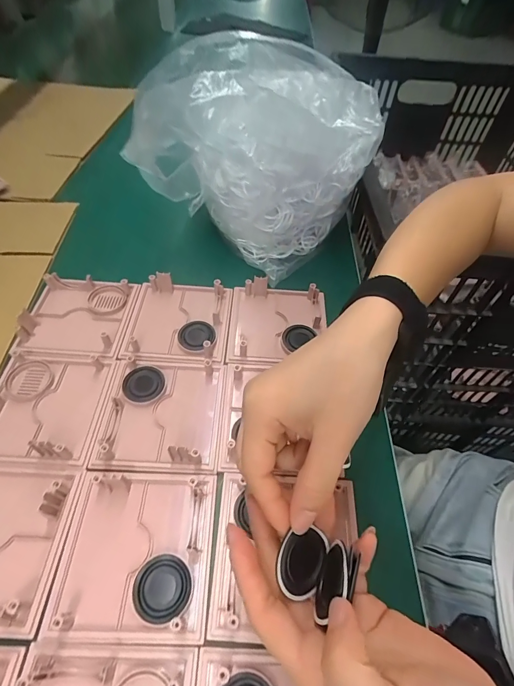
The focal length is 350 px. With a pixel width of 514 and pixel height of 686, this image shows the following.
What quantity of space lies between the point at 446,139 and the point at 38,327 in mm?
999

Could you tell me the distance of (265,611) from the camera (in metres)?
0.18

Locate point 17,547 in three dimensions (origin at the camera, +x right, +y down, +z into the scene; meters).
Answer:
(-0.175, 0.150, 0.258)

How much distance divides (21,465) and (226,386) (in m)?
0.18

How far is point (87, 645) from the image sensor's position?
22.8cm

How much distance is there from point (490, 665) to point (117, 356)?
360 millimetres

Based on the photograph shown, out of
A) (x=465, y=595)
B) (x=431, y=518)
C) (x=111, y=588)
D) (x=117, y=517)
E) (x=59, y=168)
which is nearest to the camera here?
(x=111, y=588)

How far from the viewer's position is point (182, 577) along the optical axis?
0.813ft

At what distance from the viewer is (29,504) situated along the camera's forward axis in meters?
0.27

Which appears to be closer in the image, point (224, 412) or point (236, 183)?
point (224, 412)

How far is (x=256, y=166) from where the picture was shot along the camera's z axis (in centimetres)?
37.6

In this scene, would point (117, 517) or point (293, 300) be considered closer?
point (117, 517)

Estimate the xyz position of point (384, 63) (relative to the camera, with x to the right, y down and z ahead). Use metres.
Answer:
(0.274, -0.599, 0.753)

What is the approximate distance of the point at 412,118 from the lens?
847 millimetres

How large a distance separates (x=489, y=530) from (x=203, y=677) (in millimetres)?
275

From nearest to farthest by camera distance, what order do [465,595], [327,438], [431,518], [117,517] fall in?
[327,438] < [117,517] < [465,595] < [431,518]

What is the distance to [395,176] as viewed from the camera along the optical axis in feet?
2.80

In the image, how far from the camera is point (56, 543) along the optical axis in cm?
26.2

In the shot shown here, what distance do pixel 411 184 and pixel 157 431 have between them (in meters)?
0.83

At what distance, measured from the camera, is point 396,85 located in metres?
0.79

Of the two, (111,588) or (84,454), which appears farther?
(84,454)

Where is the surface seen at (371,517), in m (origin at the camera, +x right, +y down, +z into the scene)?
(0.098, 0.148, 0.299)

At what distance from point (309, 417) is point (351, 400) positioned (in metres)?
0.03
